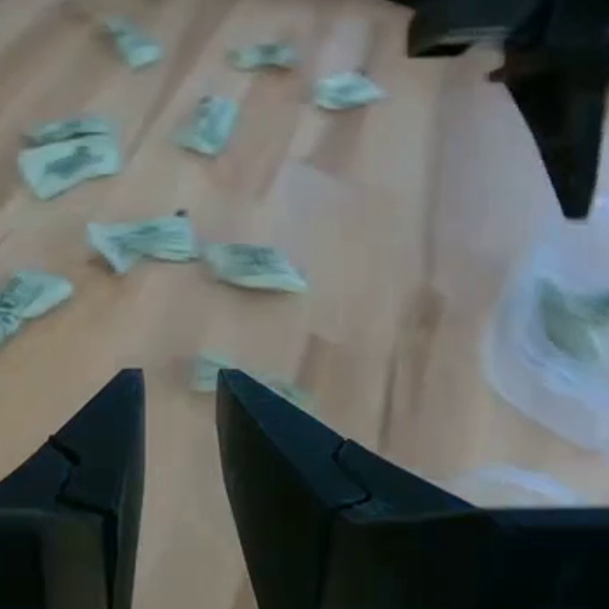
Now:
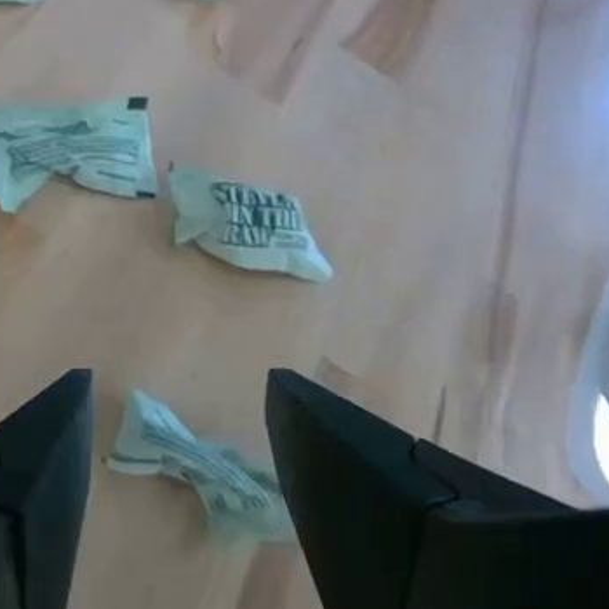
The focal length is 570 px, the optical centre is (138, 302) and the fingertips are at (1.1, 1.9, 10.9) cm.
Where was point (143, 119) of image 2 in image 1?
[185, 221]
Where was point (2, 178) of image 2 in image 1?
[116, 258]
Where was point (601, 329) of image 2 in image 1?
[507, 302]
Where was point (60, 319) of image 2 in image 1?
[155, 323]
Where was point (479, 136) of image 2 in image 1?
[402, 202]
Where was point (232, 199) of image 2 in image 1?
[239, 251]
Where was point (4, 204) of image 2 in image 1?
[119, 270]
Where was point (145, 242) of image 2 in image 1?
[196, 281]
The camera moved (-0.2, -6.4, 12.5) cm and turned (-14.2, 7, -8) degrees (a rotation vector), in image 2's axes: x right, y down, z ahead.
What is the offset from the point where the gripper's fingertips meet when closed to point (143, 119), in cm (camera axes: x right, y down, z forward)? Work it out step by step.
In image 1: (185, 221)
Lens distortion: too large to triangulate
Estimated depth ≈ 17.3 cm
Right of the camera = (x − centre x) × depth / focal length = (143 − 138) × 17.3 / 570 = 0.2 cm
Down from the camera = (y − centre y) × depth / focal length = (119 − 302) × 17.3 / 570 = -5.6 cm
Offset = (right, down, depth) − fingertips = (0.2, -5.6, 17.3) − (1.1, 1.9, 10.9) = (-0.9, -7.5, 6.4) cm
If I closed now, would that point be between the fingertips? no
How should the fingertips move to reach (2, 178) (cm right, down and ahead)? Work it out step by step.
In image 1: (116, 258)
Lens distortion: small
Corrected for the turn = (116, 258) rotated by (14.2, -7, 8) degrees = (60, 101)
Parallax in y = 101 − 178 = -77 px
Pixels from centre = 101 − 302 = -201 px
Depth = (focal length × move down − pixels from centre × move ahead) / parallax = (570 × (-6.4) − (-201) × 12.5) / (-77) = (-3648 − (-2512.5)) / (-77) = -1135.5 / (-77) = 14.7 cm
Right of the camera = (x − centre x) × depth / focal length = (2 − 138) × 14.7 / 570 = -3.5 cm
Down from the camera = (y − centre y) × depth / focal length = (178 − 302) × 14.7 / 570 = -3.2 cm
Offset = (right, down, depth) − fingertips = (-3.5, -3.2, 14.7) − (1.1, 1.9, 10.9) = (-4.6, -5.1, 3.8) cm
If I closed now, would that point be between the fingertips? no
